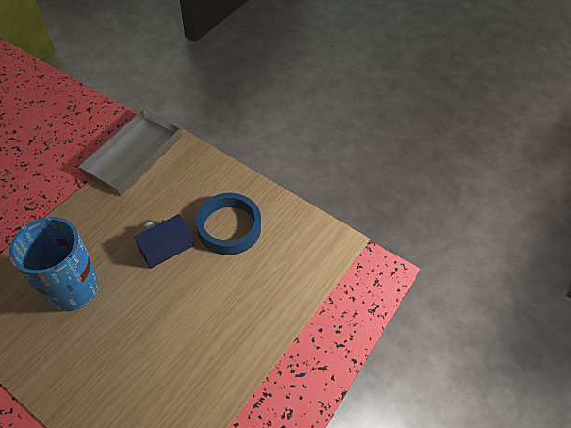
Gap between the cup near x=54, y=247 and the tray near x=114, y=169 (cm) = 12.7
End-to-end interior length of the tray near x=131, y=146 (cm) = 15.1
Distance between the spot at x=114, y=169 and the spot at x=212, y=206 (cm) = 18.3
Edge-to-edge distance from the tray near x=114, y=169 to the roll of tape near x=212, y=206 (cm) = 12.6
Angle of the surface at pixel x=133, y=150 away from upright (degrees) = 90
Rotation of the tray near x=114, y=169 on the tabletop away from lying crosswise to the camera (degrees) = 58
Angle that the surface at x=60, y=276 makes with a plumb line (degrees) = 1
